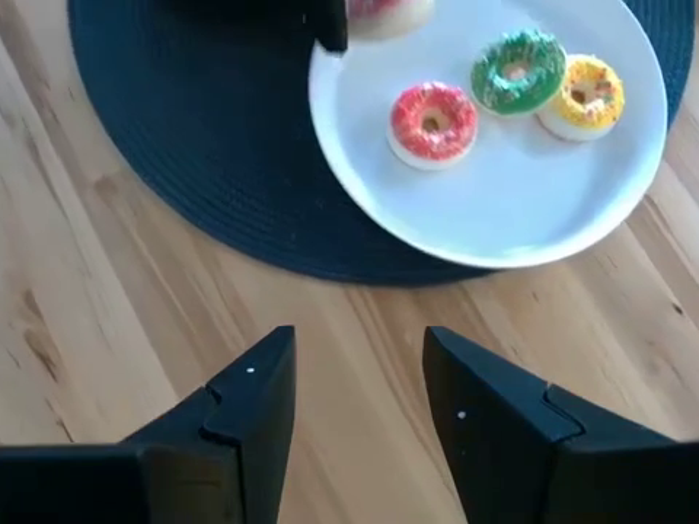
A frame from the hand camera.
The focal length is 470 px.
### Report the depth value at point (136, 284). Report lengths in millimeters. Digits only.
250

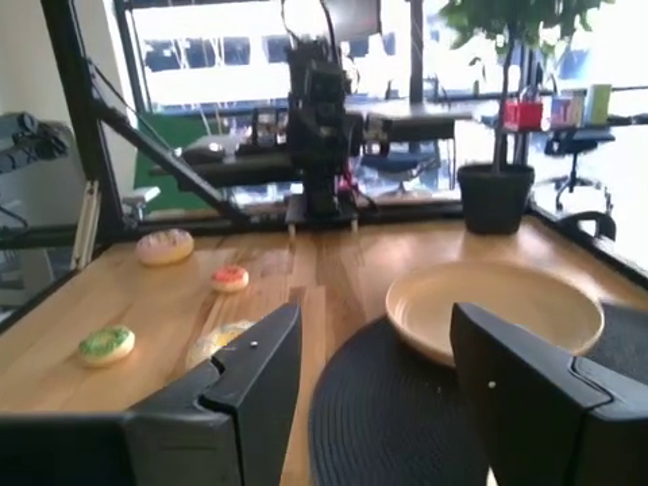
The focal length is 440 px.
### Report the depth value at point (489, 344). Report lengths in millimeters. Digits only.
83

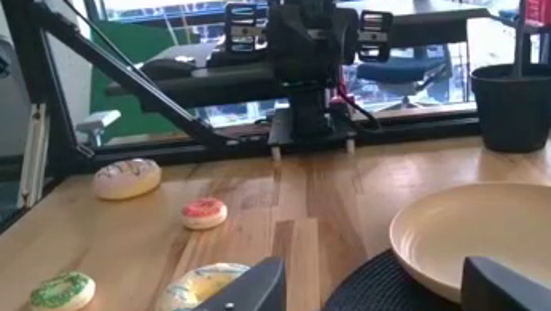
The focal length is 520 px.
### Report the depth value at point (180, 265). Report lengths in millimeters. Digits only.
494

